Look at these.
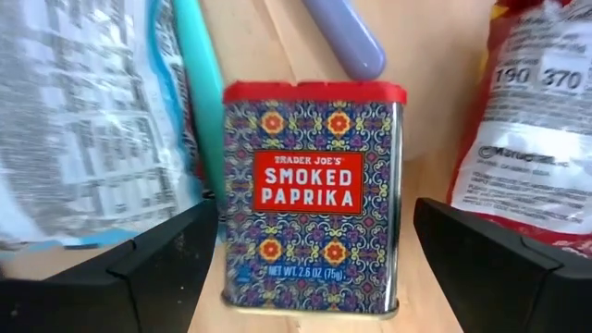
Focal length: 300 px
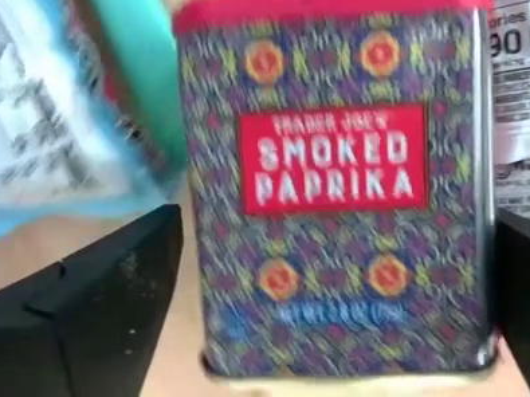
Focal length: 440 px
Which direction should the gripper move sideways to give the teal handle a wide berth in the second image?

right

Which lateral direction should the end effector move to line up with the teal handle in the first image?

left

